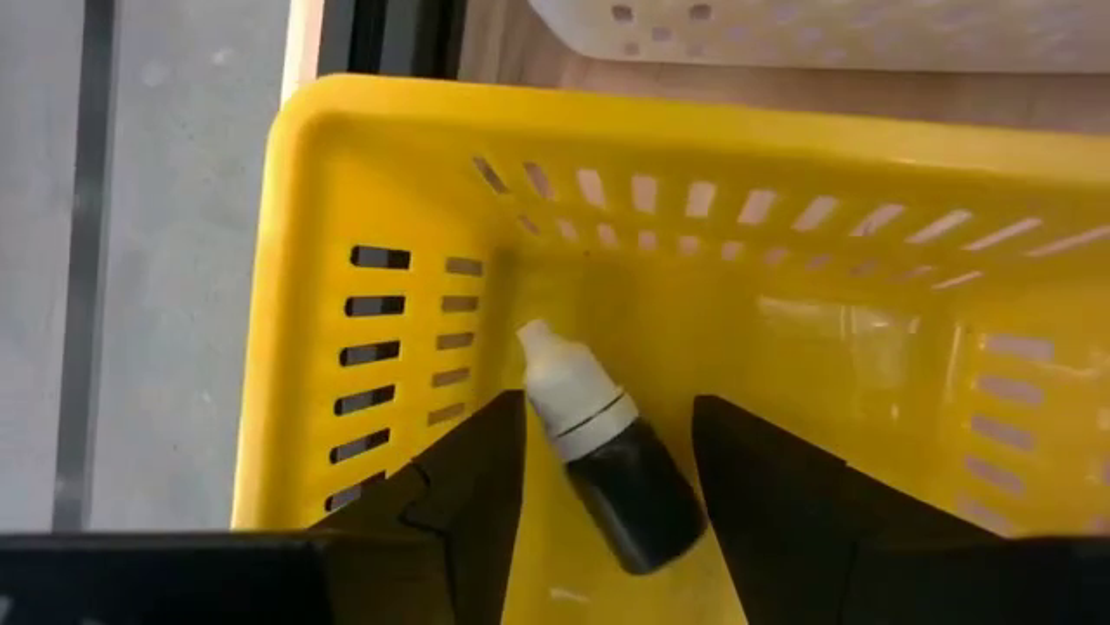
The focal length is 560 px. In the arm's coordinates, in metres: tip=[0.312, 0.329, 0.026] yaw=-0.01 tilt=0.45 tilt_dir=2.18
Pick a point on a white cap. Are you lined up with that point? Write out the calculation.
White cap: at (576, 393)
Where the gripper would land: (611, 415)
Error right in the image ≈ -0.002 m
Error up in the image ≈ 0.006 m
Image right, in the arm's axes = (cos(yaw), sin(yaw)) = (cos(-0.01), sin(-0.01)) = (1.000, -0.010)
Image up, in the arm's axes = (-sin(yaw), cos(yaw)) = (0.010, 1.000)
Move = error right * image right + error up * image up = -0.002 * (1.000, -0.010) + 0.006 * (0.010, 1.000) = (-0.002, 0.006) m
Target = tip + move = (0.312, 0.329) + (-0.002, 0.006) = (0.310, 0.335) m
Distance to move = sqrt((-0.002)^2 + 0.006^2) = 0.006 m
Lined up (within 0.02 m)? 0.006 < 0.02, so yes
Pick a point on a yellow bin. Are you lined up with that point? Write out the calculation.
Yellow bin: at (854, 223)
Where the gripper would land: (611, 415)
Error right in the image ≈ 0.037 m
Error up in the image ≈ 0.030 m
Image right, in the arm's axes = (cos(yaw), sin(yaw)) = (cos(-0.01), sin(-0.01)) = (1.000, -0.010)
Image up, in the arm's axes = (-sin(yaw), cos(yaw)) = (0.010, 1.000)
Move = error right * image right + error up * image up = 0.037 * (1.000, -0.010) + 0.030 * (0.010, 1.000) = (0.037, 0.030) m
Target = tip + move = (0.312, 0.329) + (0.037, 0.030) = (0.349, 0.359) m
Distance to move = sqrt(0.037^2 + 0.030^2) = 0.048 m
Lined up (within 0.02 m)? 0.048 >= 0.02, so no
